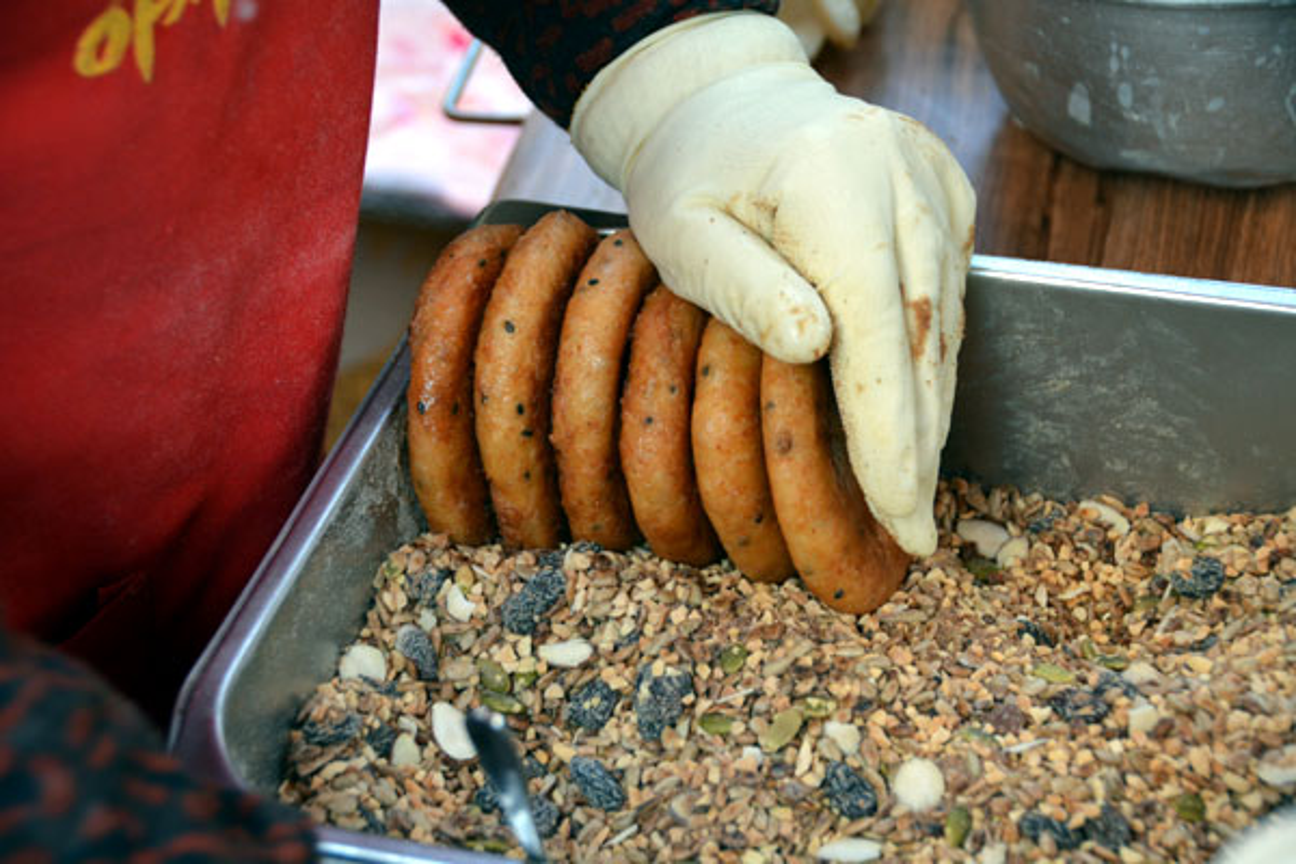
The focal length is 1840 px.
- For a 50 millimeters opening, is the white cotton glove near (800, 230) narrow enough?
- no
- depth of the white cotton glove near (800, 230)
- The range from the camera to the white cotton glove near (800, 230) is 592 millimeters.
